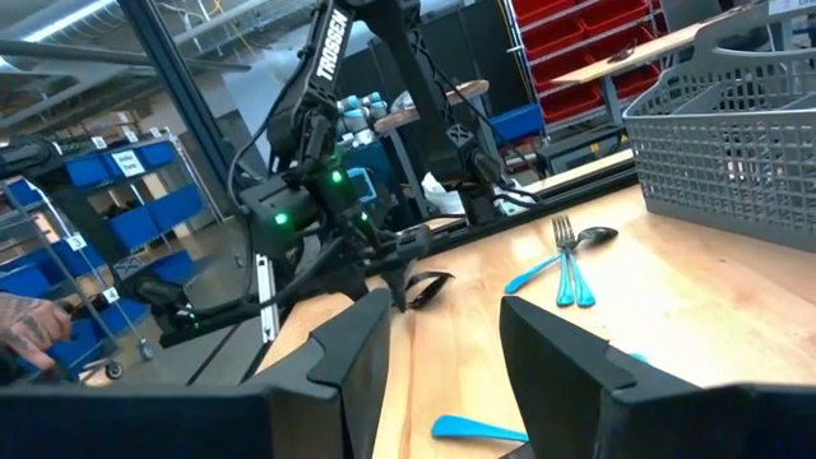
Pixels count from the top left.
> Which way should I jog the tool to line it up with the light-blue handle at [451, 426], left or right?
Right
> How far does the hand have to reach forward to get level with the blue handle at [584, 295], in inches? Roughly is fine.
11 inches
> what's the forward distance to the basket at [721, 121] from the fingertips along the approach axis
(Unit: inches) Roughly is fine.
12 inches
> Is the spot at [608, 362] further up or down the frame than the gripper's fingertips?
Down
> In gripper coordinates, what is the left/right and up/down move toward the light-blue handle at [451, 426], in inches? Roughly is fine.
1 inch right; 8 inches down
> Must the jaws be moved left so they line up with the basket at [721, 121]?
No
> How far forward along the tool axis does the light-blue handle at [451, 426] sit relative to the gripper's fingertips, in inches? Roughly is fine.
6 inches
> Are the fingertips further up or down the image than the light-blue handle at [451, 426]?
Up
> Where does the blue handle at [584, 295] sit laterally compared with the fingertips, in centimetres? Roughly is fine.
17 centimetres right
